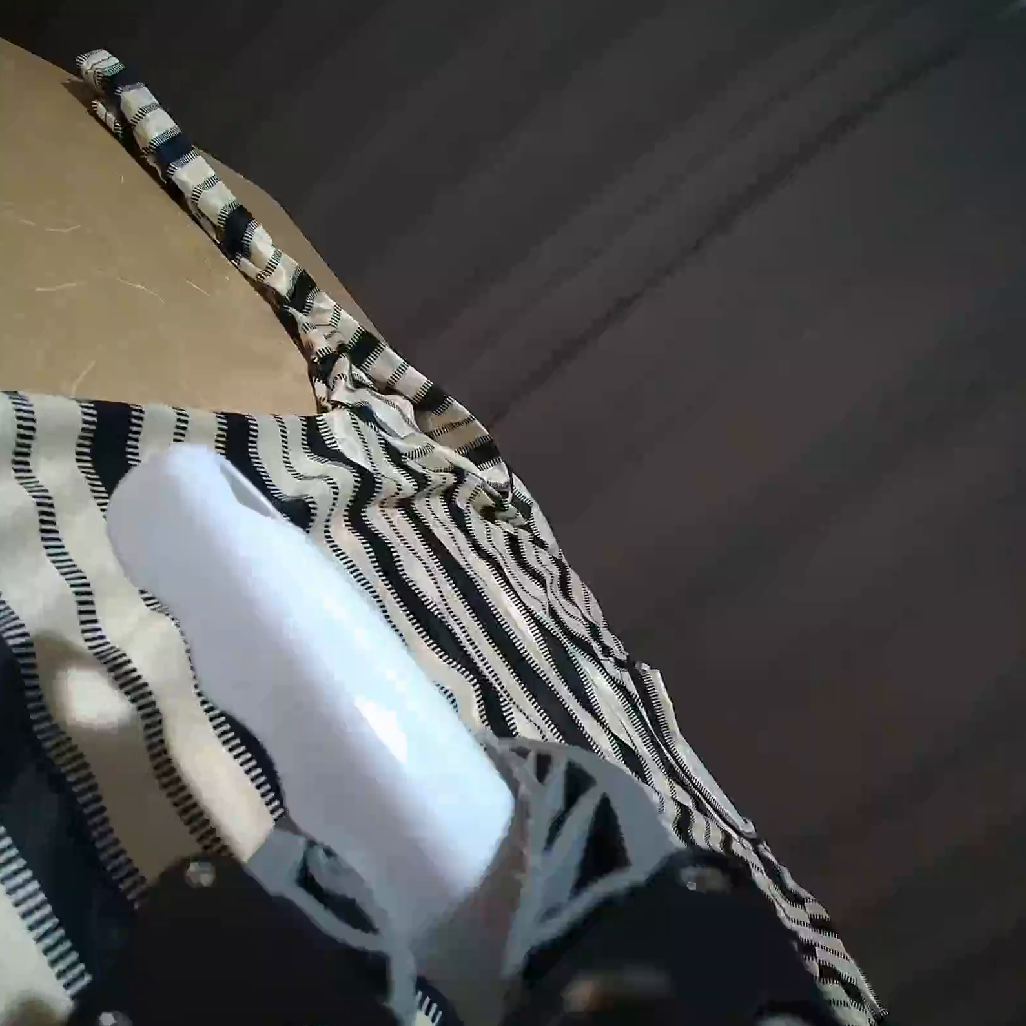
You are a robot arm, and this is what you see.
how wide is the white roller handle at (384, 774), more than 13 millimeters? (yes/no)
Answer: yes
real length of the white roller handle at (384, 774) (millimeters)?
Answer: about 84 millimeters
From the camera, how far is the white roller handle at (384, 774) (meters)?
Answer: about 0.087 meters
